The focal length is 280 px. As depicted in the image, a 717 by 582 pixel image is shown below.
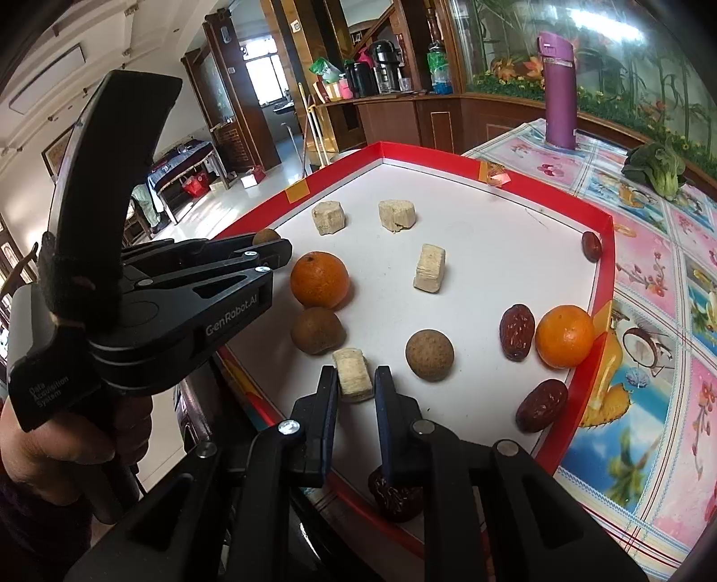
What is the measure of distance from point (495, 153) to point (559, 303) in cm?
27.0

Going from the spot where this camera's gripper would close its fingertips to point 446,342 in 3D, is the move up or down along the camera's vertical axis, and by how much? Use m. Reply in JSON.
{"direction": "up", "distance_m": 0.019}

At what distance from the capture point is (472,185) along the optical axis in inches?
9.38

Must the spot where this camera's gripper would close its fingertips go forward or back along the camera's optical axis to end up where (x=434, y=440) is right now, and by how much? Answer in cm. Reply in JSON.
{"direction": "back", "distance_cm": 5.8}

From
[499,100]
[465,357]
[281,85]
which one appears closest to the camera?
[465,357]

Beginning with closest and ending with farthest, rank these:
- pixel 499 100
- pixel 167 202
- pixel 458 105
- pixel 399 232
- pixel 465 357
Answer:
1. pixel 465 357
2. pixel 399 232
3. pixel 499 100
4. pixel 458 105
5. pixel 167 202

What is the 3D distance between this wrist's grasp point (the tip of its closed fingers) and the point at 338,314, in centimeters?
4.6

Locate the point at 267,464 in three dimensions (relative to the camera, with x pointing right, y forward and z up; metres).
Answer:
(-0.023, 0.061, -0.043)

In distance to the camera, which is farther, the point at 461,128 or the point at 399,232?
the point at 461,128

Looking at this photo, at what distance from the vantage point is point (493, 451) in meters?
0.065

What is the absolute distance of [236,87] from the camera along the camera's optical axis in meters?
2.339

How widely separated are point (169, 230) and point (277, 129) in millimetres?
2103

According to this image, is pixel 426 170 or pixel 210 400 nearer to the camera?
pixel 210 400

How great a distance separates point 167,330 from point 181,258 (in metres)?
0.103

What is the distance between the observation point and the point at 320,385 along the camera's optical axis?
0.343 feet

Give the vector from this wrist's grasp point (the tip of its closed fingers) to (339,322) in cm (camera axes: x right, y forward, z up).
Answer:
(-1.0, 1.5, 2.7)

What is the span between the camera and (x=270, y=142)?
3037mm

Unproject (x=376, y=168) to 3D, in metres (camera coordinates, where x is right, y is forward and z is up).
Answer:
(0.025, 0.294, 0.158)

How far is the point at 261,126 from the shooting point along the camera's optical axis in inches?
111.90

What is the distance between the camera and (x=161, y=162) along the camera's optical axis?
2711 mm

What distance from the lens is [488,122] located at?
103.6 centimetres

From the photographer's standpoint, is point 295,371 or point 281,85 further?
point 281,85

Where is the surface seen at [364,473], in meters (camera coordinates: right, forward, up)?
(0.004, 0.103, -0.074)

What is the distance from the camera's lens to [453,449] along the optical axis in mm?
67

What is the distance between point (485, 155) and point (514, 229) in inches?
7.11

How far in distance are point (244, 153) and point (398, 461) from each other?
4.011 m

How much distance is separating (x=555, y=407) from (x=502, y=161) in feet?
1.060
